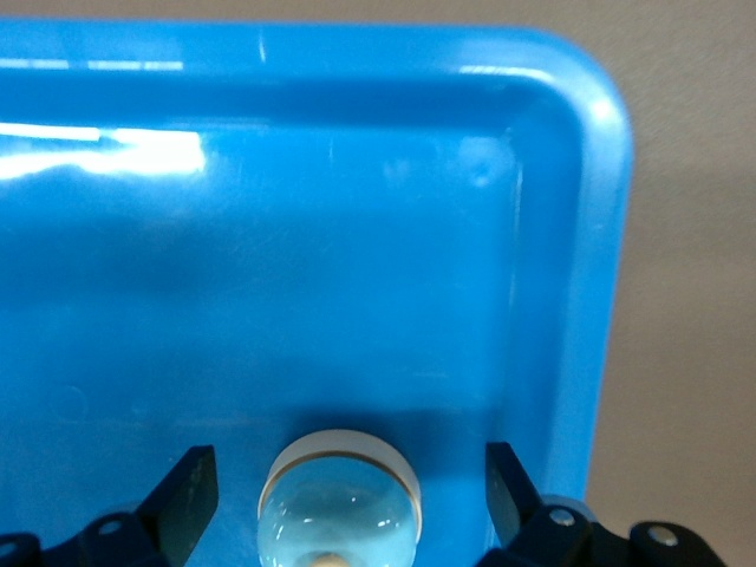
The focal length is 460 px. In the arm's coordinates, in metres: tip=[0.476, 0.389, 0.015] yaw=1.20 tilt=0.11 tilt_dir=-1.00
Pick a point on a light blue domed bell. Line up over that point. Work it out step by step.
Light blue domed bell: pixel (341, 502)
Where the gripper would land: (352, 441)
Gap right in the picture ≈ -0.002 m
Gap up in the picture ≈ -0.012 m
Picture right, in the arm's axes = (cos(yaw), sin(yaw)) = (cos(1.20), sin(1.20)) = (0.362, 0.932)
Picture up, in the arm's axes = (-sin(yaw), cos(yaw)) = (-0.932, 0.362)
Move = gap right × picture right + gap up × picture up = -0.002 × (0.362, 0.932) + (-0.012) × (-0.932, 0.362) = (0.010, -0.006) m
Goal = tip + move = (0.476, 0.389) + (0.010, -0.006) = (0.486, 0.383) m
Distance to move = √(0.010² + (-0.006)²) = 0.012 m
Already lined up (within 0.02 m)? 0.012 < 0.02, so yes
